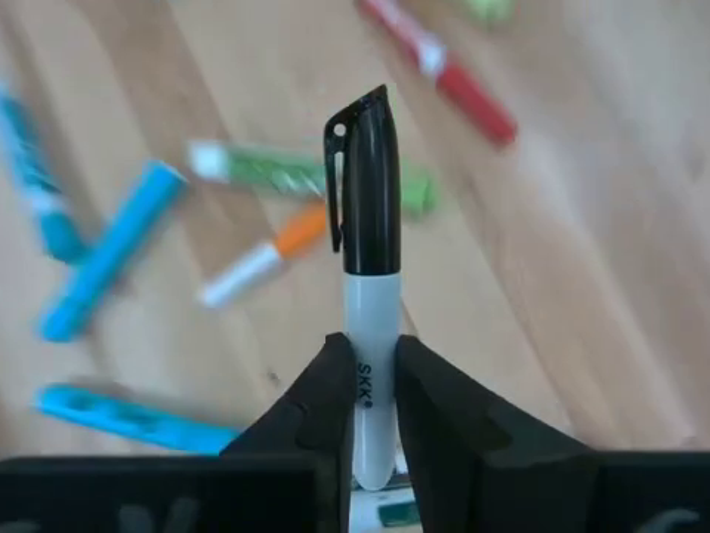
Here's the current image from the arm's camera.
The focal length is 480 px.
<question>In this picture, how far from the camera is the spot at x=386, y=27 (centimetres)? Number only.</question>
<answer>23.5</answer>
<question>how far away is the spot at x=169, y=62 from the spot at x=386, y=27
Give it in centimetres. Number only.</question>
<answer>12.1</answer>
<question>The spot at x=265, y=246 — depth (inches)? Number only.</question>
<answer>9.5</answer>
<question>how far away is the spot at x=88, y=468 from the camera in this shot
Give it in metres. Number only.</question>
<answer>0.034</answer>
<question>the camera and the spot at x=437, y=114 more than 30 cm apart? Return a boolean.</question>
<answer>False</answer>
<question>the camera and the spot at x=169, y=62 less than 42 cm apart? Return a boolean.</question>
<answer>True</answer>
